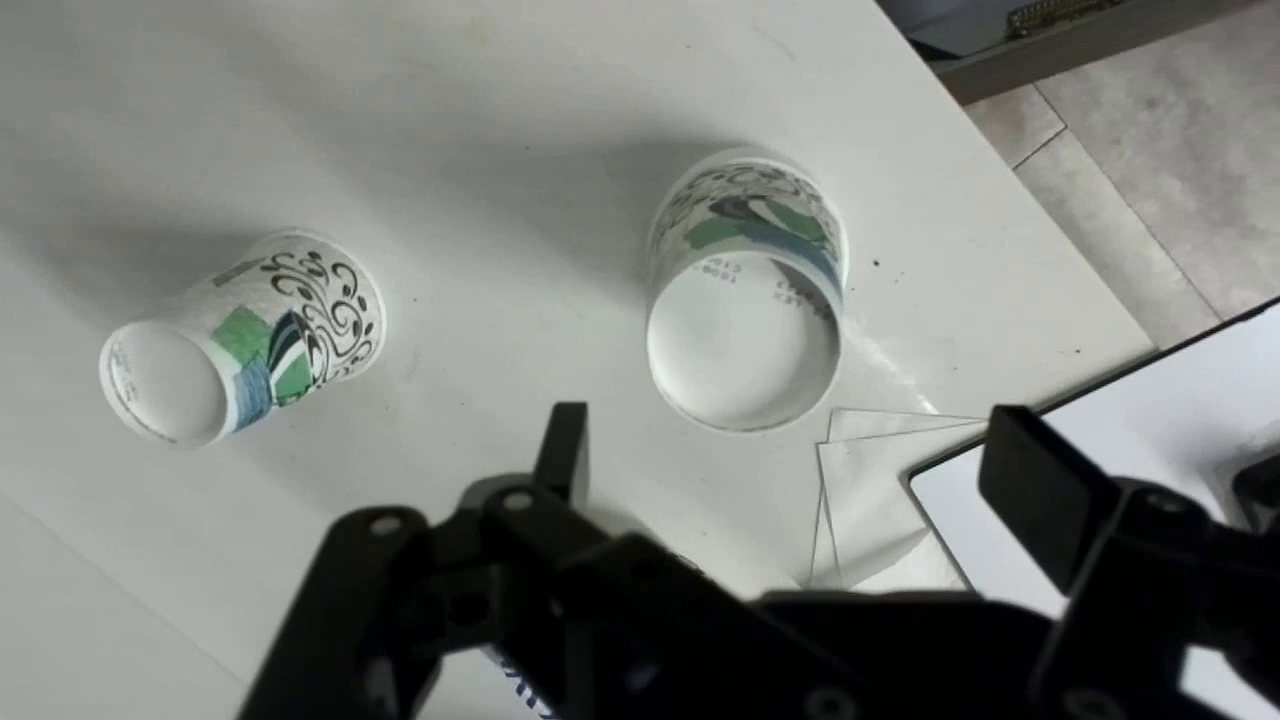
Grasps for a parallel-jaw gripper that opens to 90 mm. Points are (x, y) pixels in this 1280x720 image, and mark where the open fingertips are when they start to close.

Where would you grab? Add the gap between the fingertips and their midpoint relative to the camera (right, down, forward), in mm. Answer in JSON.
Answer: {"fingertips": [[167, 270], [281, 432]], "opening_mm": 86, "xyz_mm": [-192, -4, 335]}

